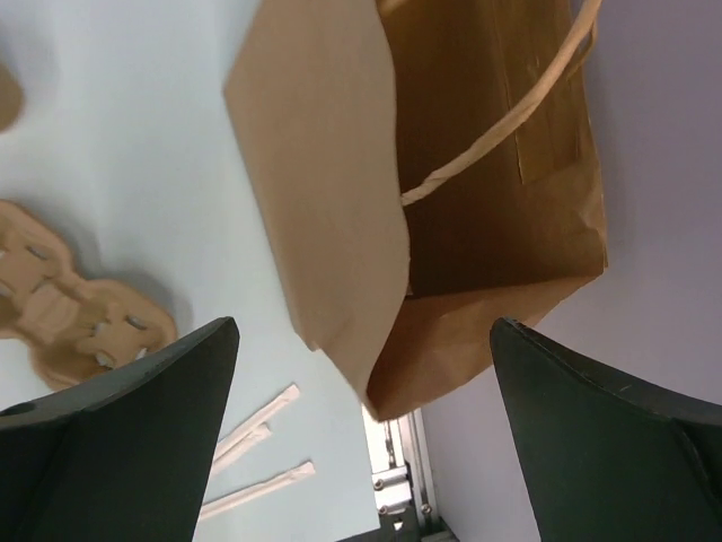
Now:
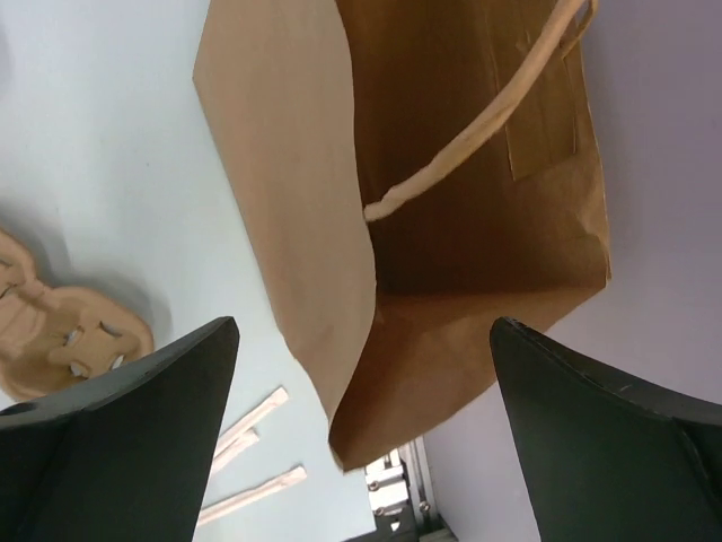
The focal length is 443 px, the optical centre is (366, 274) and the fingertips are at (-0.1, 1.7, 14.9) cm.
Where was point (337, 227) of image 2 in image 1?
[365, 215]
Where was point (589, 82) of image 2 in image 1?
[589, 99]
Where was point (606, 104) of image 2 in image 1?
[604, 117]
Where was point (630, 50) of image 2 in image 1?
[624, 71]
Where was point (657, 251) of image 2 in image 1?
[649, 244]
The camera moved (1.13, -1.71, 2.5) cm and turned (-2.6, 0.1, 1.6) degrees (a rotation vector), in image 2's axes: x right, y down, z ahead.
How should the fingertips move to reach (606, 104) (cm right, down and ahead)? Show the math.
Same point in image 1: (604, 117)
Lens distortion: small, but there's too little parallax to triangulate reliably
Depth by eye ≈ 19.4 cm
Right of the camera ≈ 10.7 cm
Down from the camera ≈ -7.5 cm
Offset = (right, down, depth) − fingertips = (10.7, -7.5, 19.4) − (-0.1, 1.7, 14.9) = (10.8, -9.2, 4.5) cm
If I closed now, would that point be between the fingertips? no
